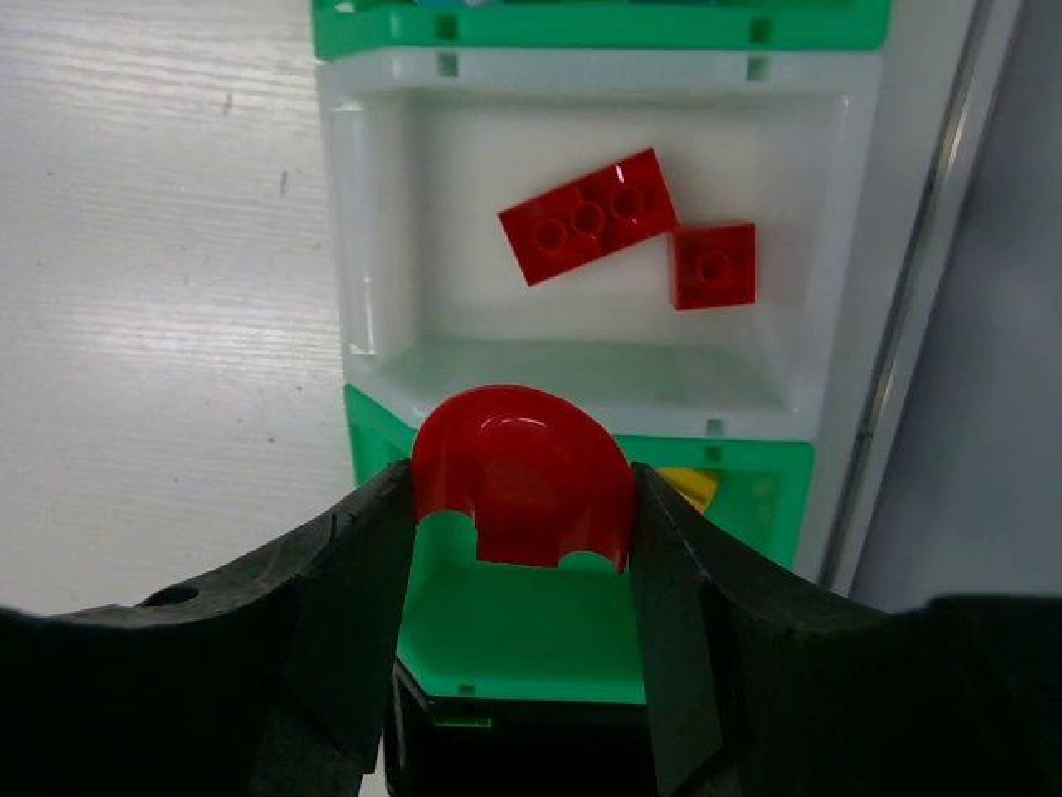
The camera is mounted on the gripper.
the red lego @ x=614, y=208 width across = 3.0 cm
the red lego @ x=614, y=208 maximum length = 6.3 cm
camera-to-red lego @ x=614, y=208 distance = 24.9 cm
